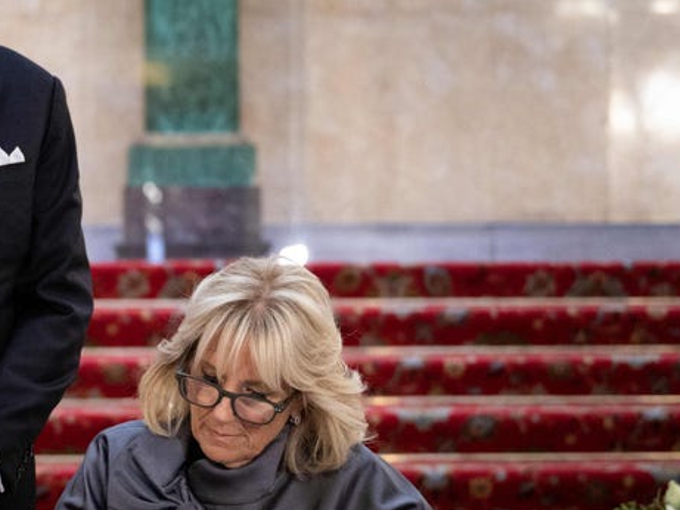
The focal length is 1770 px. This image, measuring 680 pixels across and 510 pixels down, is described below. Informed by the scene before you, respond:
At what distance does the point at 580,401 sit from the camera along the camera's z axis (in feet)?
21.8

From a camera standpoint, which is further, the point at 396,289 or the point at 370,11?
the point at 370,11

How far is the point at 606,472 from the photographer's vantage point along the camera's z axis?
6053 millimetres

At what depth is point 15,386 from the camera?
2.64 meters

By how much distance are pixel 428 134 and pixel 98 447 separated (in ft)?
20.7

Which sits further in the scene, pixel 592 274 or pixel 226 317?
pixel 592 274

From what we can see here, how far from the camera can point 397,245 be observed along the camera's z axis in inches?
351

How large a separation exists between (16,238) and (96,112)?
244 inches

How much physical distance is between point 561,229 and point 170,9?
2217 millimetres

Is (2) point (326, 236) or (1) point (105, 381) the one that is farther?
(2) point (326, 236)

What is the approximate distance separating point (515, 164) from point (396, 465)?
320 cm

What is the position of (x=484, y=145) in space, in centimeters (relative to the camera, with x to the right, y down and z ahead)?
(72, -55, 898)

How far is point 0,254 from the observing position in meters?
2.71

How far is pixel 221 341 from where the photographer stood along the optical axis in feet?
8.71

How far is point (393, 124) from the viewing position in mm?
8978

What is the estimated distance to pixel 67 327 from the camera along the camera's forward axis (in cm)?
274

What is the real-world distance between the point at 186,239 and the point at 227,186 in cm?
32

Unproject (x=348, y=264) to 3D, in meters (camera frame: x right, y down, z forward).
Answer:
(0.04, 0.04, 7.41)

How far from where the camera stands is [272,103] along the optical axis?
29.4 feet

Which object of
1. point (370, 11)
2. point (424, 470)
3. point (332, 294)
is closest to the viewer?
point (424, 470)

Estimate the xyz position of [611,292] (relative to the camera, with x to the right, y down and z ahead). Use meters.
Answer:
(1.12, 0.16, 7.48)

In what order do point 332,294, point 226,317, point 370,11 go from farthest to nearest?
point 370,11 > point 332,294 > point 226,317

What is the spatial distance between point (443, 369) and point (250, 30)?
2.88 meters
